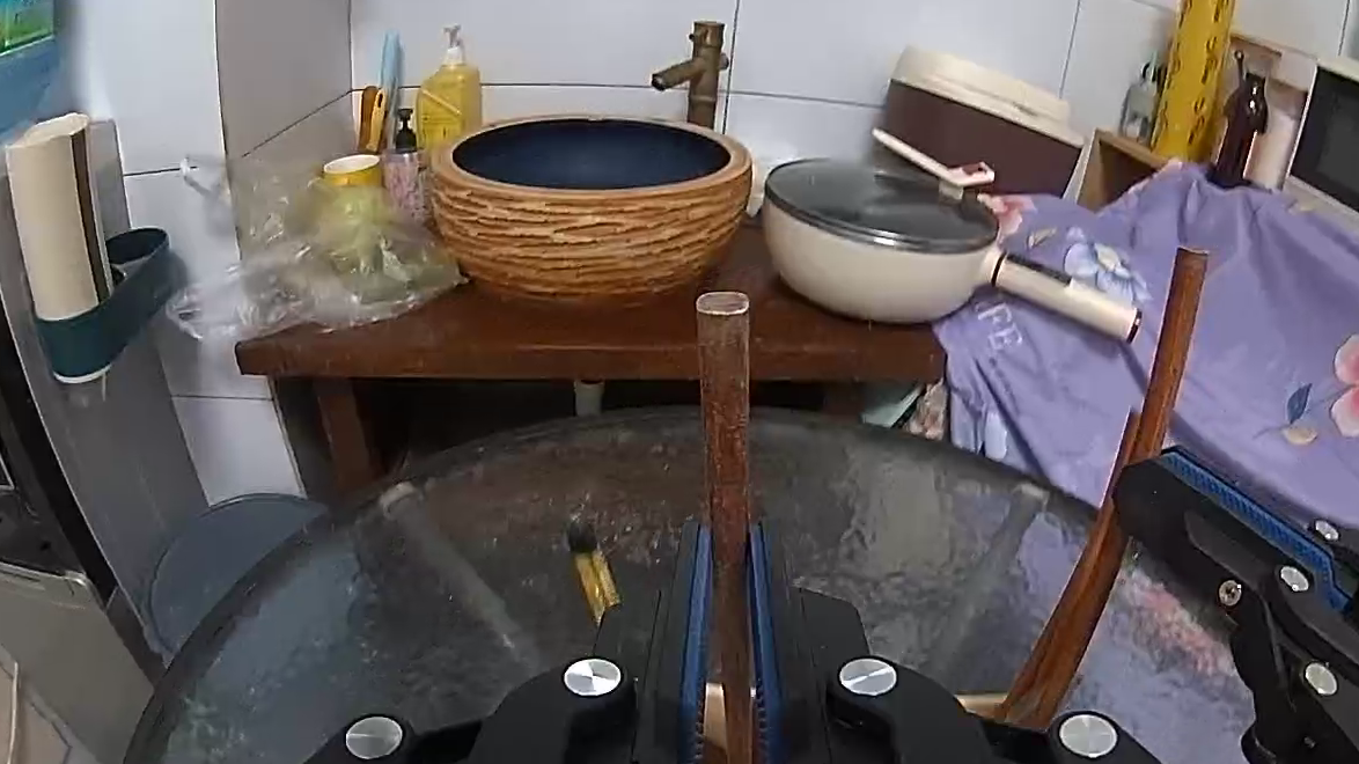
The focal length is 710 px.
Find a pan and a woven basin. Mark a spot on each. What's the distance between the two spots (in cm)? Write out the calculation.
Pan: pixel (873, 244), depth ≈ 71.8 cm
Woven basin: pixel (551, 207), depth ≈ 65.7 cm
Difference in the image plane ≈ 32.0 cm
Depth difference = 71.8 - 65.7 = 6.1 cm
Total distance = sqrt(difference in the image plane^2 + depth difference^2) = sqrt(32.0^2 + 6.1^2) = 32.6 cm
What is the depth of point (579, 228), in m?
0.67
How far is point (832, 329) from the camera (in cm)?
78.8
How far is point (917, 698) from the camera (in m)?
0.07
